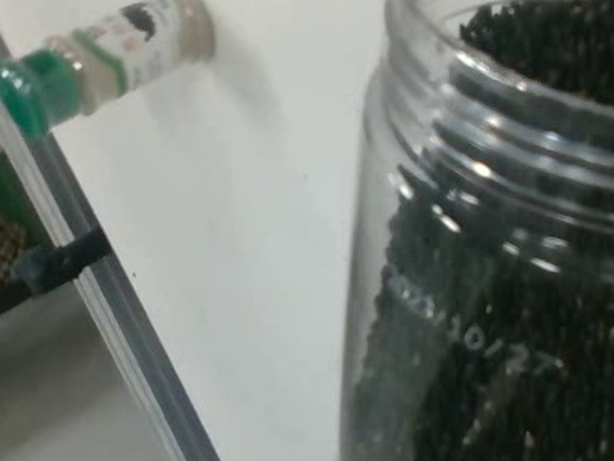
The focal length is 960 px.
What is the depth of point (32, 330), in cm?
218.2
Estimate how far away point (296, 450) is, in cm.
69.4
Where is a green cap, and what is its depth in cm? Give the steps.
Position in the image: (39, 88)
Endpoints: (6, 107), (74, 73)
Span in the image = √((74 - 6)² + (107 - 73)²) = 76 px
True span ≈ 3.4 cm
Distance from the camera = focal length · true span / span in the image = 960 · 3.4 / 76 = 42.9 cm
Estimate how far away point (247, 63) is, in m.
0.473
